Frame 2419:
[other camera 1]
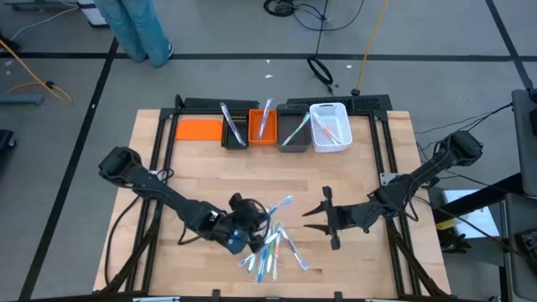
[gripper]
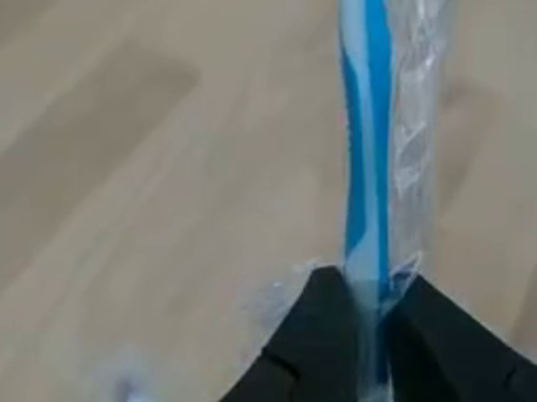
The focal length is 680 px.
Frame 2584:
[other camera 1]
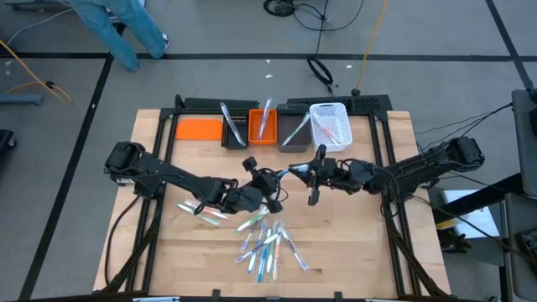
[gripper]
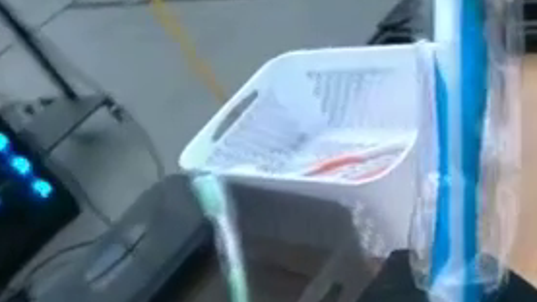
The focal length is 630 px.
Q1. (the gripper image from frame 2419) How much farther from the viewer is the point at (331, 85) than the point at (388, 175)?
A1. 10.0 inches.

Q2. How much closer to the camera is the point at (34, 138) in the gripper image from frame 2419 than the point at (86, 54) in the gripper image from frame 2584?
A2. 154.6 inches.

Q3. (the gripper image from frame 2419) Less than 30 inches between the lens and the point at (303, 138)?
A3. Yes.

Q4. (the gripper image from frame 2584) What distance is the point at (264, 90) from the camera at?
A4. 21.4 inches.

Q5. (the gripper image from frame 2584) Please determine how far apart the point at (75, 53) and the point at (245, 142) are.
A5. 160.8 inches.

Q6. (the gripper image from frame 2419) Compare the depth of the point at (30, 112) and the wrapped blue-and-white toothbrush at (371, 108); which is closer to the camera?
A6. The wrapped blue-and-white toothbrush at (371, 108).

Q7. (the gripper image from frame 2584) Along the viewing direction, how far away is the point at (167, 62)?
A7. 138.6 inches.

